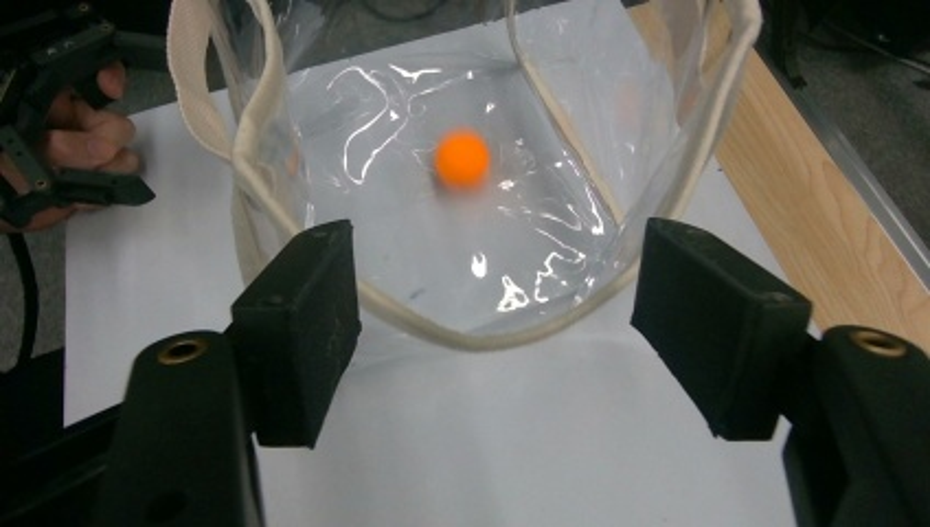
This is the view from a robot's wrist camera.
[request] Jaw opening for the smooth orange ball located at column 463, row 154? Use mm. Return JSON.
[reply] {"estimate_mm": 41}
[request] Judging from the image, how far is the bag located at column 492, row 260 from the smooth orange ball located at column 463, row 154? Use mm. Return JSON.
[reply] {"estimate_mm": 81}
